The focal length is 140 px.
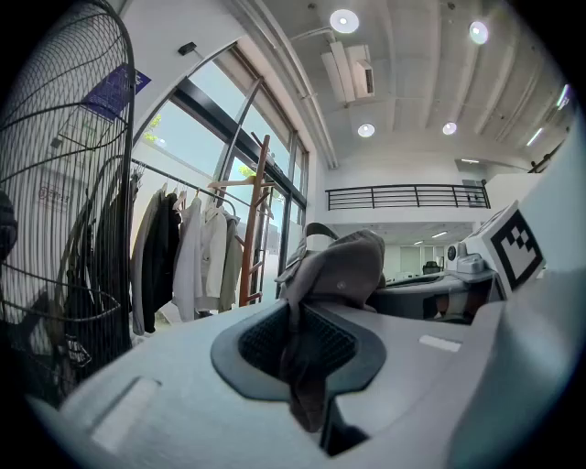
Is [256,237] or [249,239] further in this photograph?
[256,237]

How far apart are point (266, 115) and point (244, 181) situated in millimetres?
2750

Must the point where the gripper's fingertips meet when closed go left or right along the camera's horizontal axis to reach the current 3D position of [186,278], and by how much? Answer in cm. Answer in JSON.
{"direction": "left", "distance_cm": 55.1}

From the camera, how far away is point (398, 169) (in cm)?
382.7

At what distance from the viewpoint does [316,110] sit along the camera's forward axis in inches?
108.54

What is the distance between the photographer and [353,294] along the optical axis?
9.8cm

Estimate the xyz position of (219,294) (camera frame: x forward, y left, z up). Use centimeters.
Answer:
(74.5, 44.4, -36.9)

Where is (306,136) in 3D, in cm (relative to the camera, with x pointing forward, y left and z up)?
(334.0, -38.6, 271.0)

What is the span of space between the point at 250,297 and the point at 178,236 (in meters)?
0.56

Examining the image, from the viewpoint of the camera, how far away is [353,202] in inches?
165.40

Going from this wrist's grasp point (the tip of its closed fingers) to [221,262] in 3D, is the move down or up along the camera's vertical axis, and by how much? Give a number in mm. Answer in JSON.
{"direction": "down", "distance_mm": 122}

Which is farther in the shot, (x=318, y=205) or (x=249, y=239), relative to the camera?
(x=318, y=205)

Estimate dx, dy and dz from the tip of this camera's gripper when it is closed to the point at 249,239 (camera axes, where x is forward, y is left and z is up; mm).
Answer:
(420, 176, 32)

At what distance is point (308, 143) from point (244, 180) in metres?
3.93

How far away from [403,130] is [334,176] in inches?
132.91

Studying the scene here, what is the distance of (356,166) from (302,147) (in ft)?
7.04

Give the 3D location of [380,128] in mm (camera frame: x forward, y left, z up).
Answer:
(3674, -3101, 3714)

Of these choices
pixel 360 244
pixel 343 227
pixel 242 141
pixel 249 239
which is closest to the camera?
pixel 360 244

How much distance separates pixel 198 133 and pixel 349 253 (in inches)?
71.67

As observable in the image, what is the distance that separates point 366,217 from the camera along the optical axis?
394.7 centimetres

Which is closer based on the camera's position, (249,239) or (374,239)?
(374,239)

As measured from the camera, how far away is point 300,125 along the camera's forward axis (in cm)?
304.9

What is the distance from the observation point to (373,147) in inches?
168.93

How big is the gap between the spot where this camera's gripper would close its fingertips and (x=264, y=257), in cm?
202.6

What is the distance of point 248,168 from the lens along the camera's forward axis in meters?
1.84

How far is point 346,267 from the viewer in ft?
0.33

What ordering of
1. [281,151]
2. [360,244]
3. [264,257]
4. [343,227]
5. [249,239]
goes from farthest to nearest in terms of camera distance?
[343,227]
[281,151]
[264,257]
[249,239]
[360,244]
